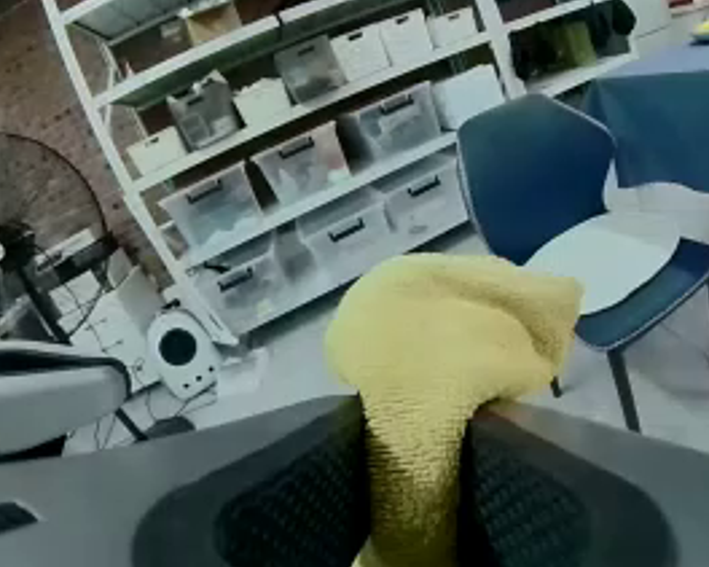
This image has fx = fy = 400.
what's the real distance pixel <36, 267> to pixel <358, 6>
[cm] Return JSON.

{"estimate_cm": 223.8}

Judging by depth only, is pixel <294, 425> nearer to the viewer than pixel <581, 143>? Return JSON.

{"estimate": true}

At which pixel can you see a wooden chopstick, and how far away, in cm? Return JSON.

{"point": null, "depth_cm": null}

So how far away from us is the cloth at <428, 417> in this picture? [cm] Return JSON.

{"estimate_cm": 10.1}

